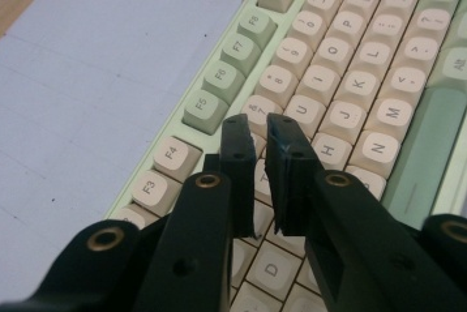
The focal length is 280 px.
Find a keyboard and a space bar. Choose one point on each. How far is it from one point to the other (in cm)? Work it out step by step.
Keyboard: pixel (384, 69), depth: about 13.8 cm
Space bar: pixel (412, 186), depth: about 11.5 cm
Difference across the image: about 5.5 cm
Depth difference = 13.8 - 11.5 = 2.3 cm
Straight-line distance = sqrt(difference across the image^2 + depth difference^2) = sqrt(5.5^2 + 2.3^2) = 6.0 cm
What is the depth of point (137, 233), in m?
0.06
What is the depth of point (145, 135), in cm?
18.9
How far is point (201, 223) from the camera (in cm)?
6.2
